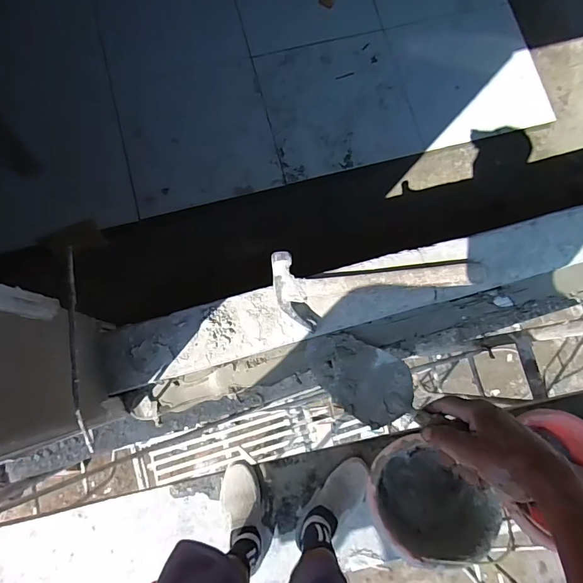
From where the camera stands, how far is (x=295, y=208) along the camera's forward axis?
1.490 m

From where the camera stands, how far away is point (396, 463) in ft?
3.423

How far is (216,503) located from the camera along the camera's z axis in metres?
1.082

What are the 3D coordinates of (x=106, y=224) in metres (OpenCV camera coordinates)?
(-0.606, -0.219, 1.309)

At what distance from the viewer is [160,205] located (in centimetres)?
133.5

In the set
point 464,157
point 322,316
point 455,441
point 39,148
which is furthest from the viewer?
point 464,157

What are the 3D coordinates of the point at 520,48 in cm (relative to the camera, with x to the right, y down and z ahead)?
(82.6, -87.6, 144.3)

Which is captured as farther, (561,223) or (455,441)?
(561,223)

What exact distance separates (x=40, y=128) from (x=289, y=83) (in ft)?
2.706

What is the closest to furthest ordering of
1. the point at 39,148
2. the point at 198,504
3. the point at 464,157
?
the point at 198,504 < the point at 39,148 < the point at 464,157

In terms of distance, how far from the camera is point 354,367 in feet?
1.773

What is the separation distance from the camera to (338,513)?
40.27 inches

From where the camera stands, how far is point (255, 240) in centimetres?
145.4

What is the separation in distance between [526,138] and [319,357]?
53.34 inches

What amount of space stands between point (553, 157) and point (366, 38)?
804 mm

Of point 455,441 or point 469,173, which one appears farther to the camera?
point 469,173

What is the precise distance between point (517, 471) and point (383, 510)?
2.266 ft

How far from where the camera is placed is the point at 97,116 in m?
1.315

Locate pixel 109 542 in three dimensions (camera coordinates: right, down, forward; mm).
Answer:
(-488, 672, 1074)

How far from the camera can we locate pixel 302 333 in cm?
50.7

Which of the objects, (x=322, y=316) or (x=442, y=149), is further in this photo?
(x=442, y=149)

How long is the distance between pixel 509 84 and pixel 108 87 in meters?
1.388

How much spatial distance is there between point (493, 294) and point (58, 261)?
4.132 ft
